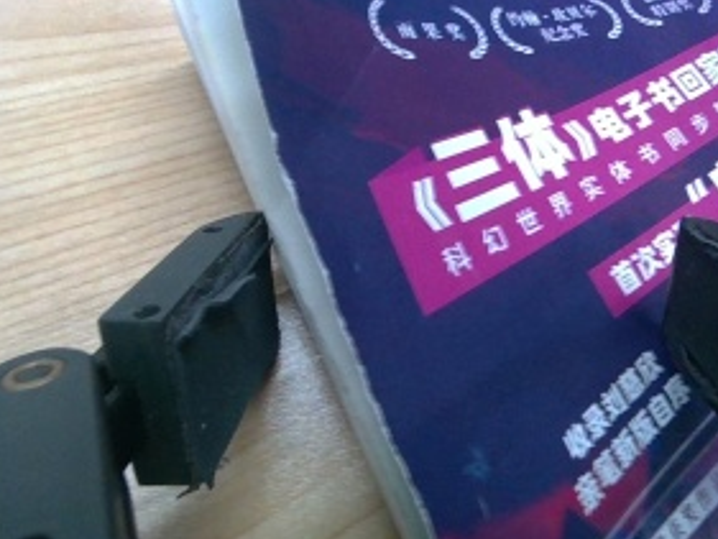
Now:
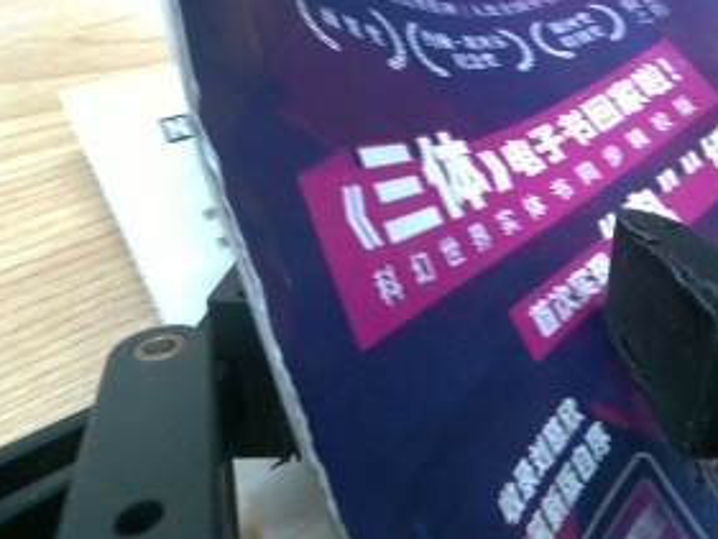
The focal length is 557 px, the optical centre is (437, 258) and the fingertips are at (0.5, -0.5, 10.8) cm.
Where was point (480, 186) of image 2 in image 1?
[563, 156]
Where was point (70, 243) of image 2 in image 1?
[168, 156]
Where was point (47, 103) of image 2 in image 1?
[143, 20]
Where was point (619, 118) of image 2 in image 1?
[707, 88]
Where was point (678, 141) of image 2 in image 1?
out of view
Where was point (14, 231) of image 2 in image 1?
[111, 139]
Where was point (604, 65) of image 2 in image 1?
[692, 36]
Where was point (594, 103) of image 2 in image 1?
[682, 72]
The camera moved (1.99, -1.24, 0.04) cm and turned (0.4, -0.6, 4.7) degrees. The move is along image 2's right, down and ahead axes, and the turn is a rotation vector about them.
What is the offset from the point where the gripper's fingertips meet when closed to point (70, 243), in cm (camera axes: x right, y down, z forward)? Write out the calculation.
Match in image 1: (168, 156)
Lens distortion: small
Without the rotation = (168, 156) rotated by (-0.4, 0.6, -4.7) degrees = (168, 183)
Disparity in x = 168 − 70 = 98 px
Pixels from centre = 168 − 437 = -269 px
Depth = (focal length × move right − pixels from centre × move ahead) / disparity = (557 × 1.99 − (-269) × 0.04) / 98 = (1108.43 − (-10.76)) / 98 = 1119.19 / 98 = 11.4 cm
Right of the camera = (x − centre x) × depth / focal length = (70 − 437) × 11.4 / 557 = -7.5 cm
Down from the camera = (y − centre y) × depth / focal length = (243 − 258) × 11.4 / 557 = -0.3 cm
From the fingertips = (right, down, depth) − fingertips = (-7.5, -0.3, 11.4) − (0.5, -0.5, 10.8) = (-8.0, 0.2, 0.6) cm
Is that point where the fingertips would close? no
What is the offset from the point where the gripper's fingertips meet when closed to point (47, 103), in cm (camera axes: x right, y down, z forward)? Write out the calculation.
Match in image 1: (143, 20)
Lens distortion: small
Without the rotation = (143, 20) rotated by (-0.4, 0.6, -4.7) degrees = (133, 50)
Disparity in x = 133 − 47 = 86 px
Pixels from centre = 133 − 437 = -304 px
Depth = (focal length × move right − pixels from centre × move ahead) / disparity = (557 × 1.99 − (-304) × 0.04) / 86 = (1108.43 − (-12.16)) / 86 = 1120.59 / 86 = 13.0 cm
Right of the camera = (x − centre x) × depth / focal length = (47 − 437) × 13.0 / 557 = -9.1 cm
Down from the camera = (y − centre y) × depth / focal length = (103 − 258) × 13.0 / 557 = -3.6 cm
From the fingertips = (right, down, depth) − fingertips = (-9.1, -3.6, 13.0) − (0.5, -0.5, 10.8) = (-9.6, -3.1, 2.2) cm
Is that point where the fingertips would close? no
